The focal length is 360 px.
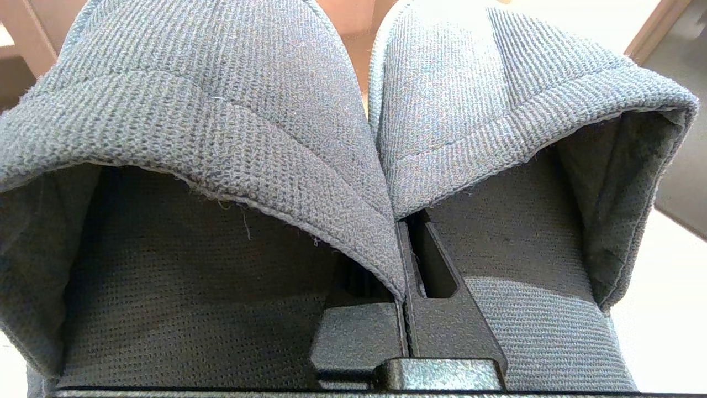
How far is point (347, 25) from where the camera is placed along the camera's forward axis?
151.8 centimetres

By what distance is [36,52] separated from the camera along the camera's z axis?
21.41 inches

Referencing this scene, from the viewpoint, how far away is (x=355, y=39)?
1.492m
